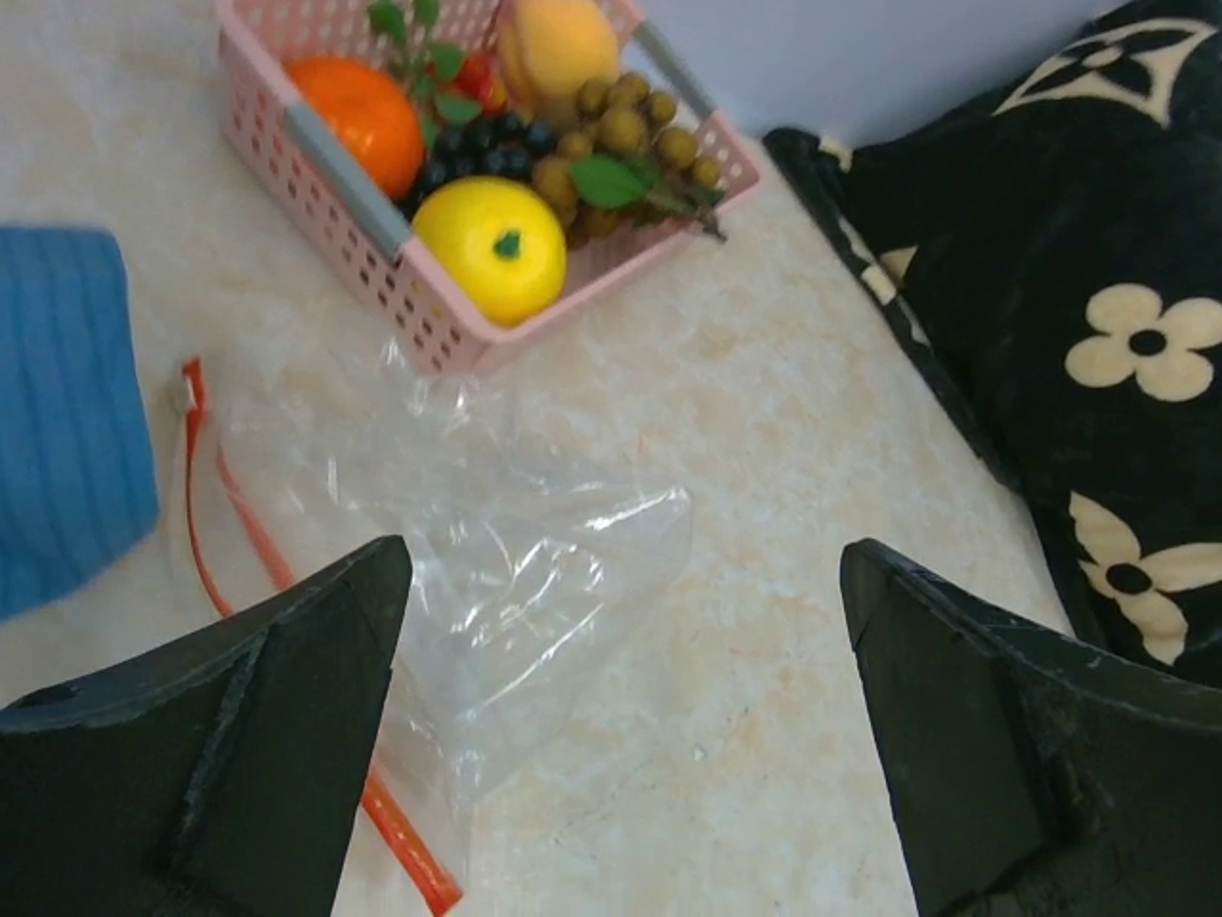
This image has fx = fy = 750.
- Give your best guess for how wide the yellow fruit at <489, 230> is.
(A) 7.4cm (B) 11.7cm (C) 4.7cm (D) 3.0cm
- A
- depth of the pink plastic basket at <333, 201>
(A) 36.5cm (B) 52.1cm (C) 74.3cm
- A
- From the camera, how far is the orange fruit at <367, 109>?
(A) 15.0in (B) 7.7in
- A
